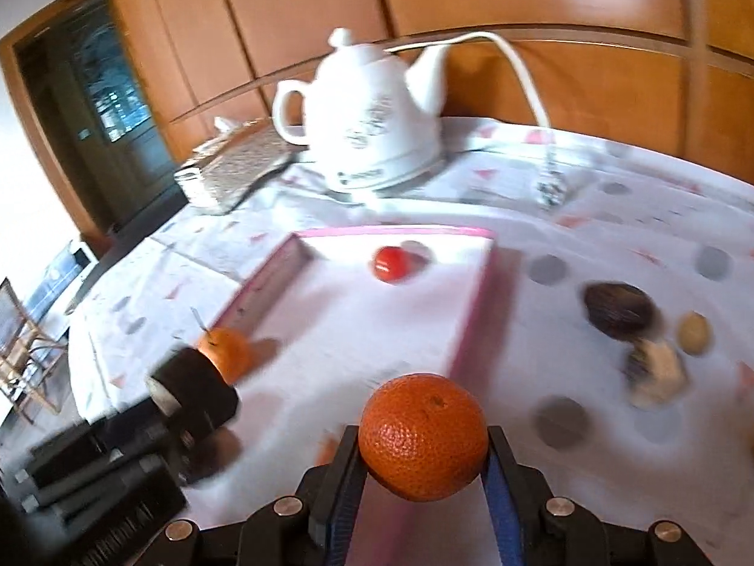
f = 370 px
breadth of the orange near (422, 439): 3.7 centimeters
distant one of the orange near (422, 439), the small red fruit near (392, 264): the small red fruit
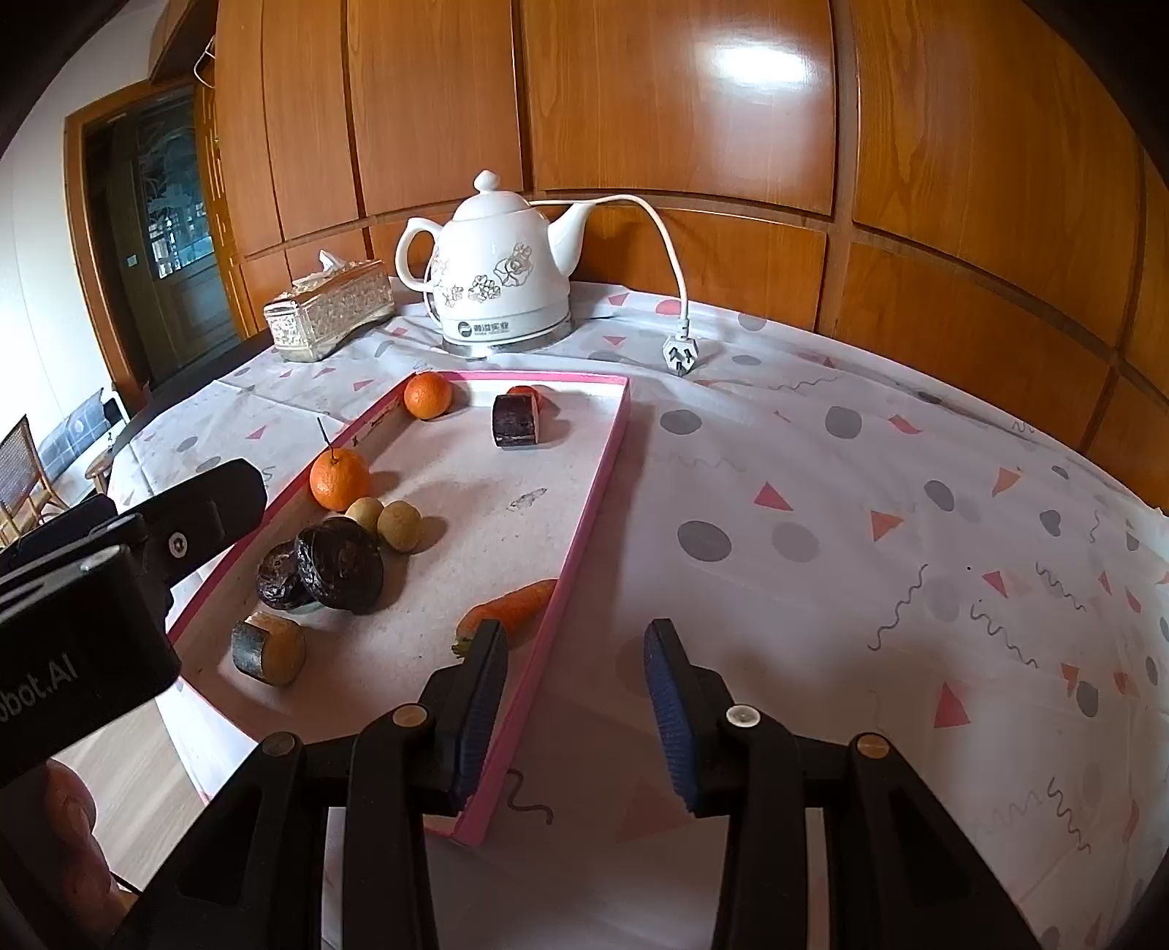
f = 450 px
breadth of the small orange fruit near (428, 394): 3.7 centimeters
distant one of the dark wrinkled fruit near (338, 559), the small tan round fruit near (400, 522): the small tan round fruit
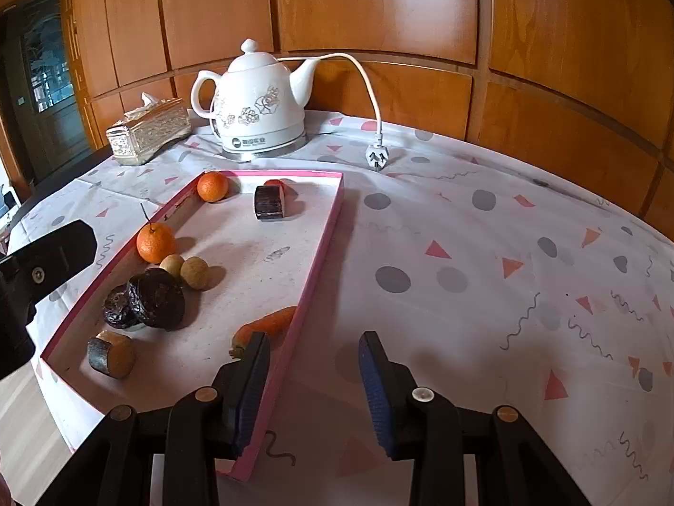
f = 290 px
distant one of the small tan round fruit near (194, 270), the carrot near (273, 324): the small tan round fruit
